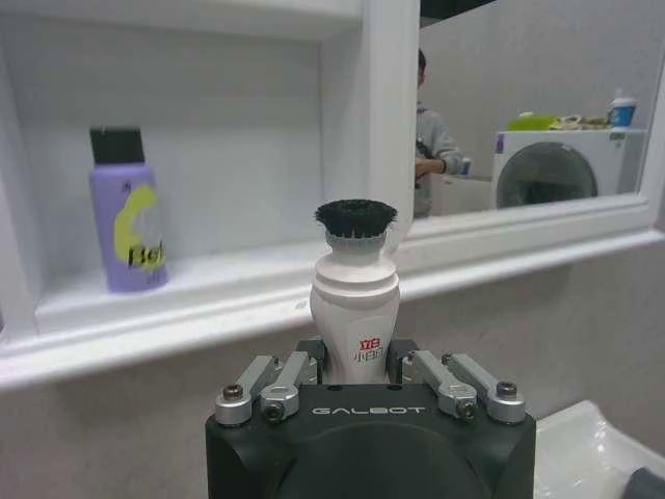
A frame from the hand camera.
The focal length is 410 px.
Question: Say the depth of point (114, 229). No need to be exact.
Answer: roughly 28 centimeters

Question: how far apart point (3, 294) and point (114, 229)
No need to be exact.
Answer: roughly 7 centimeters

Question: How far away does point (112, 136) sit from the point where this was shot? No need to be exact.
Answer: roughly 28 centimeters

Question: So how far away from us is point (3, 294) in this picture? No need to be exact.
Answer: roughly 25 centimeters

